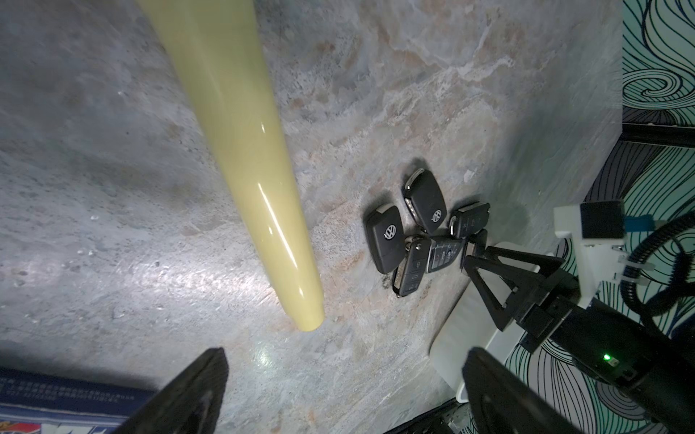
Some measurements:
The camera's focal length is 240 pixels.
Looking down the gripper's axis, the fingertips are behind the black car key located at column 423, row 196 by 14.1 cm.
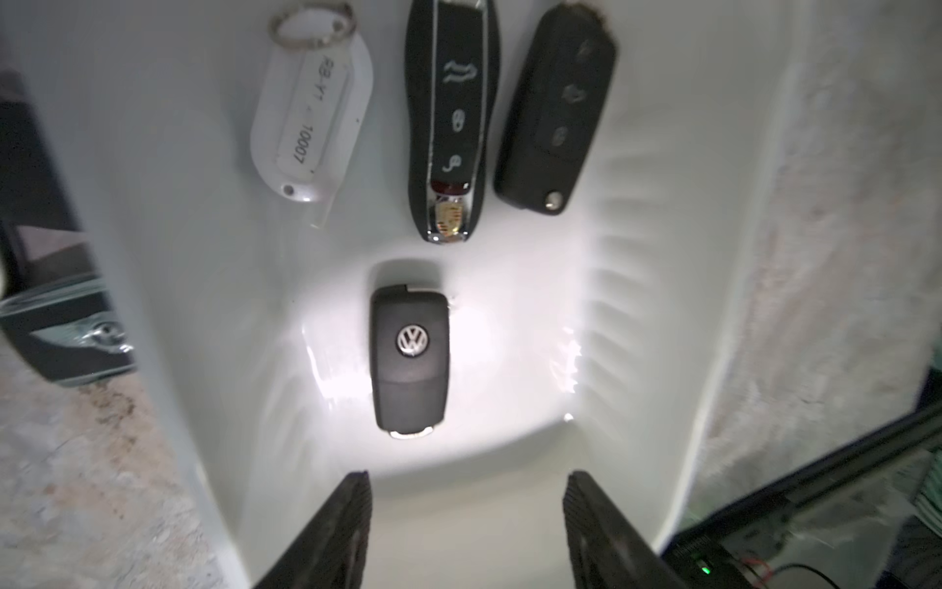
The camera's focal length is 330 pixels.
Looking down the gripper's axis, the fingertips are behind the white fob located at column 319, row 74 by 7.3 cm.
